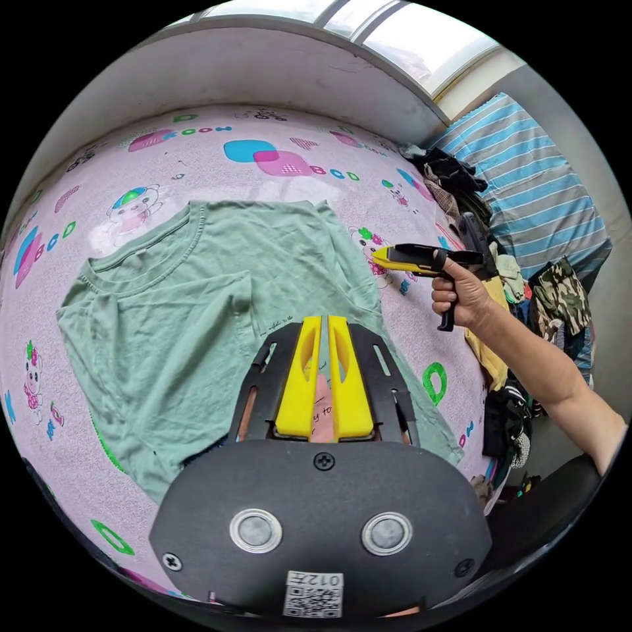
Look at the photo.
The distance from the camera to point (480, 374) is 0.423 m.
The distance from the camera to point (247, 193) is 0.276 m.
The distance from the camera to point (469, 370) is 0.396 m.
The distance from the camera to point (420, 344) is 0.332 m.
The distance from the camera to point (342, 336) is 0.105 m.
